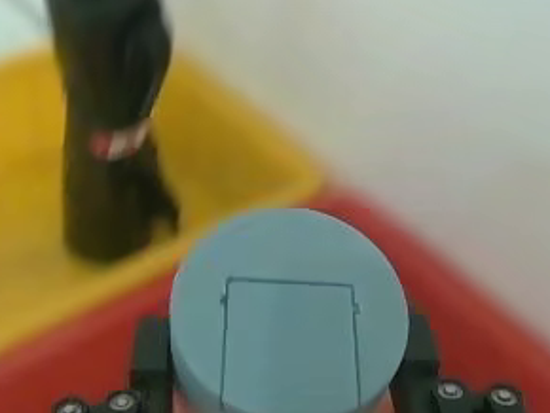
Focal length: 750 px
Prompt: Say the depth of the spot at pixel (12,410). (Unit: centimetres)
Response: 27.5 centimetres

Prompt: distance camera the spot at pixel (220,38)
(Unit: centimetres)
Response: 40.4 centimetres

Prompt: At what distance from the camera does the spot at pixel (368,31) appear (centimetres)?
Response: 32.3 centimetres

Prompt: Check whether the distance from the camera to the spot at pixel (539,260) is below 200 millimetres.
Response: no

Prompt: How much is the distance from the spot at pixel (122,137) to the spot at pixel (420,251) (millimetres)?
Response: 141 millimetres

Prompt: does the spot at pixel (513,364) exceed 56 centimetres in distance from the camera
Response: no

